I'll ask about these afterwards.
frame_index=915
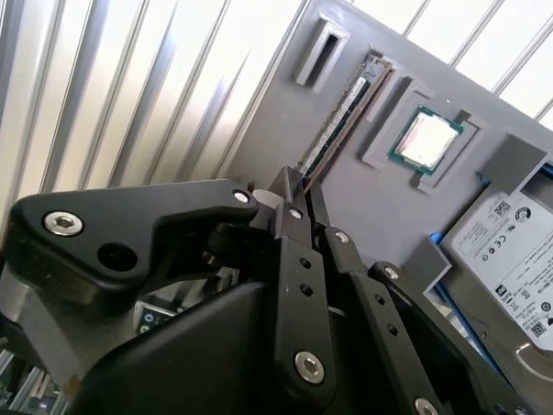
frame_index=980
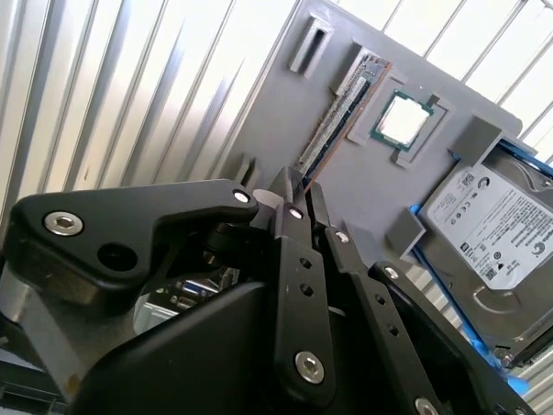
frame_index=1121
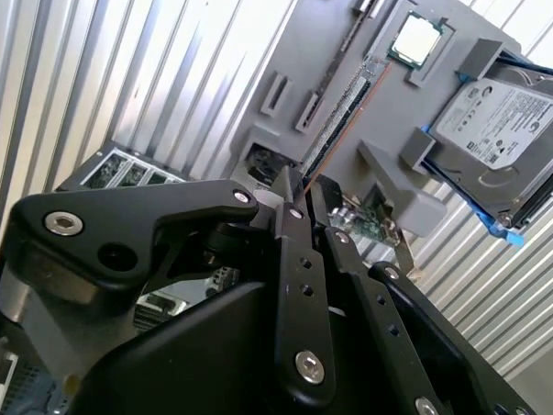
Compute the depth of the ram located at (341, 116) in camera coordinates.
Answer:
~14 centimetres
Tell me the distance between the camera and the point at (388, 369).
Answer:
~7 centimetres
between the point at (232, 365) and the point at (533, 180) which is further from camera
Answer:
The point at (533, 180)
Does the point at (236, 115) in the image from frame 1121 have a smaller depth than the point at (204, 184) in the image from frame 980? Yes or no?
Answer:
No
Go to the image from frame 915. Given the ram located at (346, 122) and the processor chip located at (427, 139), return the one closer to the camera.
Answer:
The ram
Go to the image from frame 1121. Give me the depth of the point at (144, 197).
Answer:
~9 centimetres
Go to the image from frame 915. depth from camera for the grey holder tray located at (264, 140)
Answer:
~24 centimetres
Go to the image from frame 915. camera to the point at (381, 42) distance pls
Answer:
~21 centimetres
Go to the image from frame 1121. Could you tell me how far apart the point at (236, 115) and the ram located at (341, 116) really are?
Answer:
~23 centimetres
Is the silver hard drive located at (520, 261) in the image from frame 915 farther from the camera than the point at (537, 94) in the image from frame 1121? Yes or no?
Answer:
No
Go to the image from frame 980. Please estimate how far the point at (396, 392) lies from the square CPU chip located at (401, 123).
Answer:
~24 centimetres
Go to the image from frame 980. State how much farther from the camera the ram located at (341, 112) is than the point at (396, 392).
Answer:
~7 centimetres
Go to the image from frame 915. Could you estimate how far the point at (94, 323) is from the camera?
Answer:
~6 centimetres
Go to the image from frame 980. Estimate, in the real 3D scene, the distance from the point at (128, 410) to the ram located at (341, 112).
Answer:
~12 centimetres
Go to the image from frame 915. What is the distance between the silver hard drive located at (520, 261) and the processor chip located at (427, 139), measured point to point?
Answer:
~9 centimetres
